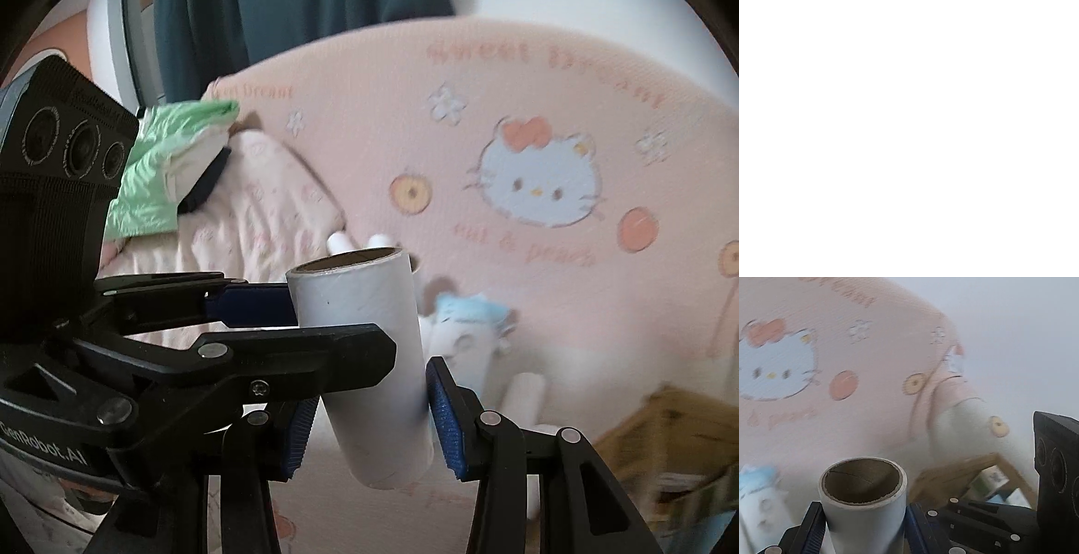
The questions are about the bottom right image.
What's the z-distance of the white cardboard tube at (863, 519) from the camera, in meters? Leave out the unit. 0.098
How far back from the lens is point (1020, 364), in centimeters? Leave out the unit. 61.7
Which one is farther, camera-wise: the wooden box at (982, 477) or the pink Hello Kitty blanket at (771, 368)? wooden box
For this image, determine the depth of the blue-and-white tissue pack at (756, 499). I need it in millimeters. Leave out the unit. 267
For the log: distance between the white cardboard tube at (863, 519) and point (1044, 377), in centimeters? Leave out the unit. 64.5
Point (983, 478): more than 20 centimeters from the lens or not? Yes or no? Yes
